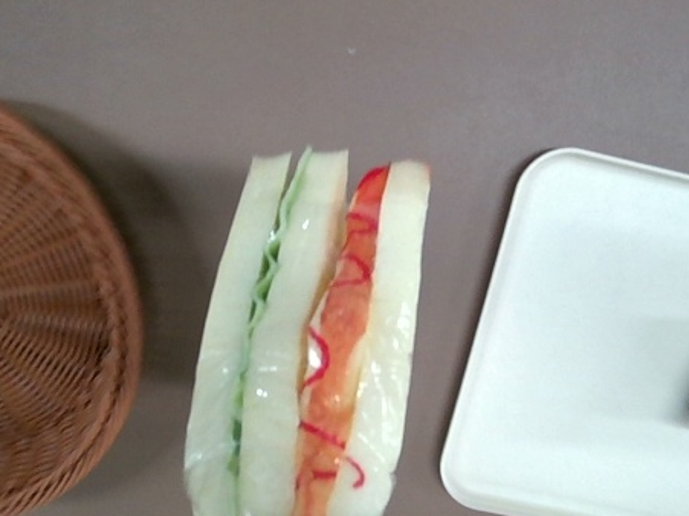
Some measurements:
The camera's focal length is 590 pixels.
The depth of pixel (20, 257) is 0.409 m.
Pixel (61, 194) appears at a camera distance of 0.351 m.
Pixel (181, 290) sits 0.422 m from the camera.
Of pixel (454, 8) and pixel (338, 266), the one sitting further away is pixel (454, 8).
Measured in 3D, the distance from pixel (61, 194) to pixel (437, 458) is 0.312 m.
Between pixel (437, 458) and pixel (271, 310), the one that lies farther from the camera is pixel (437, 458).
